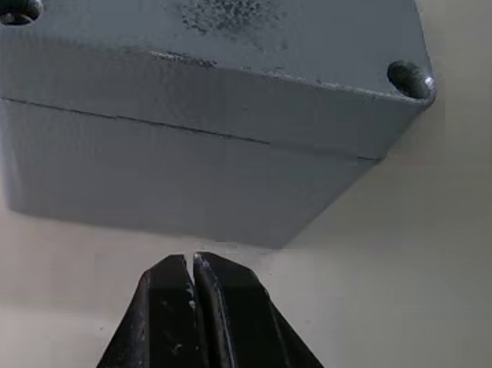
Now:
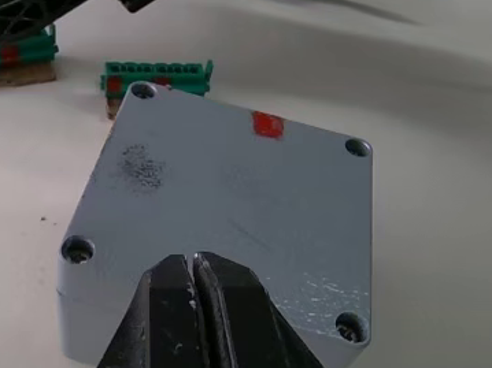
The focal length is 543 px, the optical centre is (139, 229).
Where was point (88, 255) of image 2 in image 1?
moved
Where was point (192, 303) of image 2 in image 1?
on the gripper
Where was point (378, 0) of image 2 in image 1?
out of view
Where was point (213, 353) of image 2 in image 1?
on the gripper
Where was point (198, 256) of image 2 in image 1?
on the gripper
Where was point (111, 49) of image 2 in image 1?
out of view
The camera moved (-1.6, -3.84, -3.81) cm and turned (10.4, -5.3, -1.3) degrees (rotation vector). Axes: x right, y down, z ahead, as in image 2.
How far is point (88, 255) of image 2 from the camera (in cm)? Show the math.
In image 1: it moved, so can't triangulate
Depth by eye ≈ 13.6 cm
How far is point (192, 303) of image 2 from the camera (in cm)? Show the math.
In image 1: it moves with the camera, so can't triangulate
Depth by eye ≈ 7.5 cm
